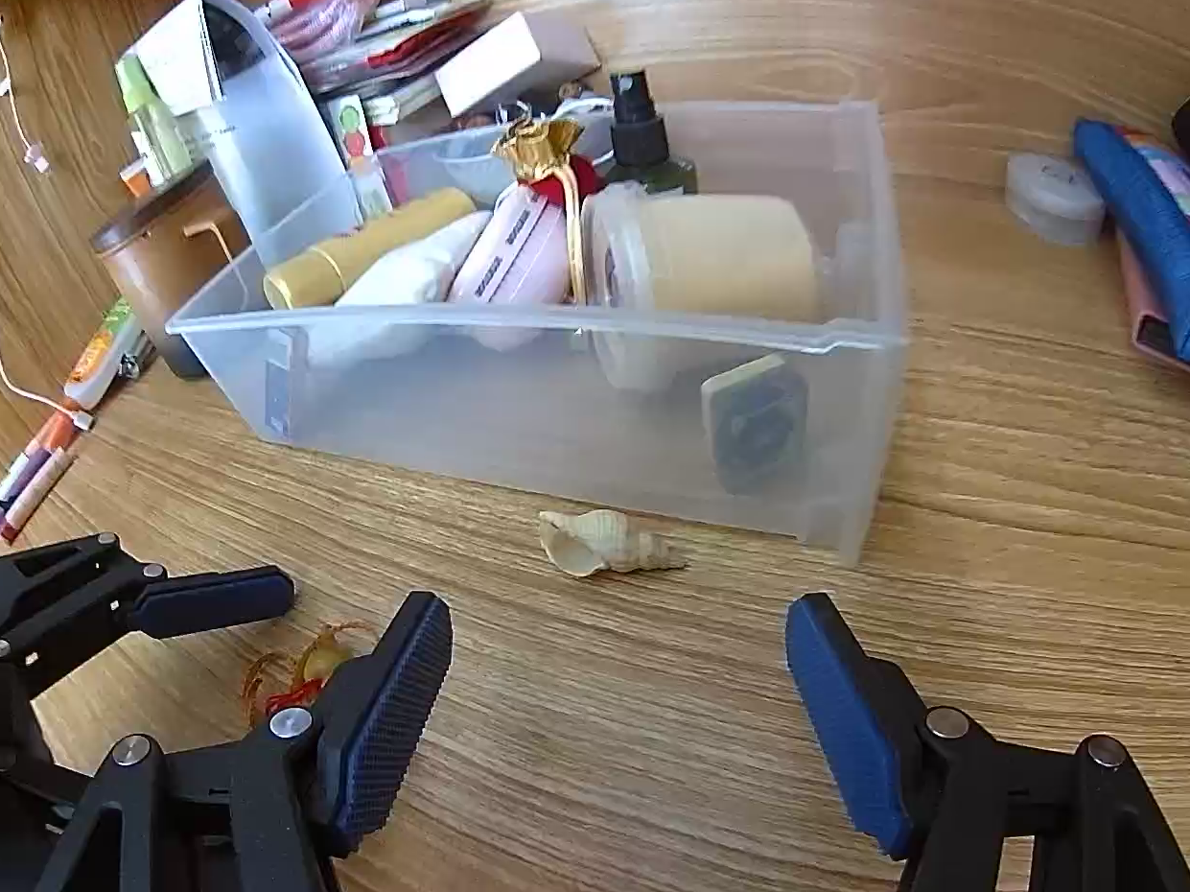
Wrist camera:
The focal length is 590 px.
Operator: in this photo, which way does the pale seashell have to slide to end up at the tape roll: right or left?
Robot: right
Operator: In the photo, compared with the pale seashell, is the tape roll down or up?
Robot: up
